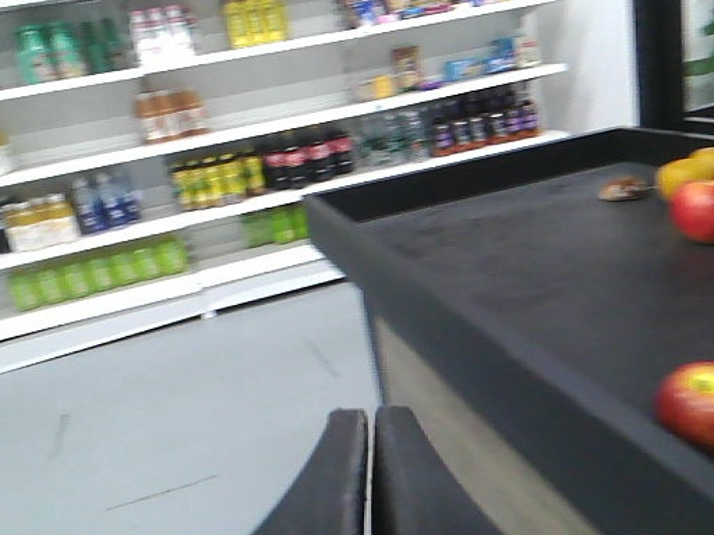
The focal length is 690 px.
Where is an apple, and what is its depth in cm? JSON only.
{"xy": [707, 209], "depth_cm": 93.7}
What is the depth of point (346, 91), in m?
3.160
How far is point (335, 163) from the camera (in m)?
3.042
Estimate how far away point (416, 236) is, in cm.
119.5
